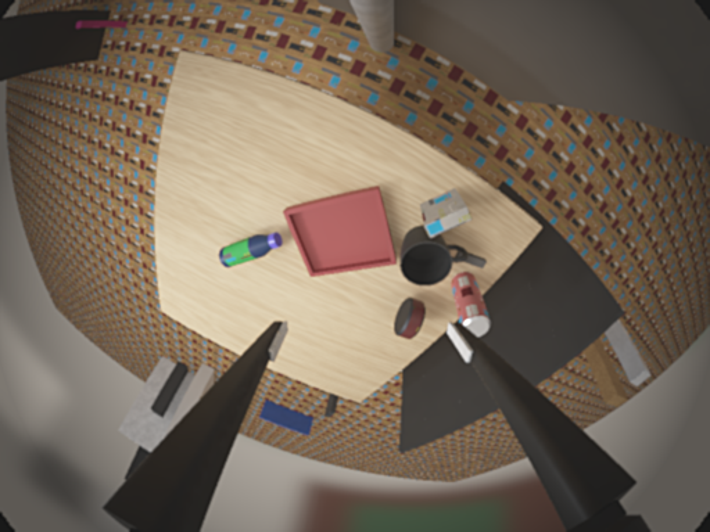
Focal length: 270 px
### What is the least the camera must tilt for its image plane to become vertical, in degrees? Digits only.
55

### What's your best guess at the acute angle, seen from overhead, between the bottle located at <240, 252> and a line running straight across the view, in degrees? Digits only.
21

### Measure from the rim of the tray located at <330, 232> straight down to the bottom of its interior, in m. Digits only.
0.014

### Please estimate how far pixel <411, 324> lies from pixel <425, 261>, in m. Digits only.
0.125

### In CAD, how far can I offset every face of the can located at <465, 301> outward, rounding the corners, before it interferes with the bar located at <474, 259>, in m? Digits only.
0.021

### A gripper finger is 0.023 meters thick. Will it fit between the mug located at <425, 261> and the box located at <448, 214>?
No

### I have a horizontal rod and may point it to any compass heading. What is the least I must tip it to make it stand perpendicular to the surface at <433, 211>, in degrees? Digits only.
0

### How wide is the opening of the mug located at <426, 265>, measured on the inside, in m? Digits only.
0.084

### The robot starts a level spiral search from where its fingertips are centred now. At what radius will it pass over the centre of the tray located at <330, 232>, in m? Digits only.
0.153

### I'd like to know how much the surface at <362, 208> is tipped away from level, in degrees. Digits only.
0

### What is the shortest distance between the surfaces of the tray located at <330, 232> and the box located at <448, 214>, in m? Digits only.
0.061

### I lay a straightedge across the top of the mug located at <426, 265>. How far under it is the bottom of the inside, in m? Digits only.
0.071

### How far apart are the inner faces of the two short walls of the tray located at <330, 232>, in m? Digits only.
0.159

